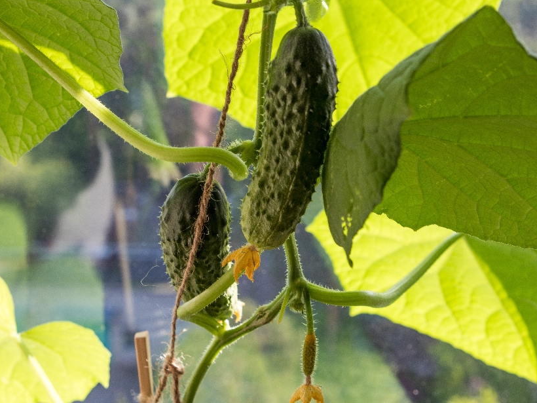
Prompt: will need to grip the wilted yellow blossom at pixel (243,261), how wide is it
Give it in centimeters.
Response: The width of the wilted yellow blossom at pixel (243,261) is 1.8 centimeters.

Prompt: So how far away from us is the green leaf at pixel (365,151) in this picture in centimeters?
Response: Relative to the camera, the green leaf at pixel (365,151) sits at a depth of 33.0 centimeters.

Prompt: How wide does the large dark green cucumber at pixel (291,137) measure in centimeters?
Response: A grasp on the large dark green cucumber at pixel (291,137) requires a jaw opening of about 2.9 centimeters.

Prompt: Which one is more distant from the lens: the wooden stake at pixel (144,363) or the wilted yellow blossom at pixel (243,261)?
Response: Between the wooden stake at pixel (144,363) and the wilted yellow blossom at pixel (243,261), the greater distance from the camera belongs to the wooden stake.

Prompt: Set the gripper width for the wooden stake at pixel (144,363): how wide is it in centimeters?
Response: The span of the wooden stake at pixel (144,363) from edge to edge is 0.8 centimeters.

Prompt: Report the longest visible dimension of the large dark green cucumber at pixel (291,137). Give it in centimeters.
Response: The object referred to as the large dark green cucumber at pixel (291,137) is roughly 10.1 centimeters long.

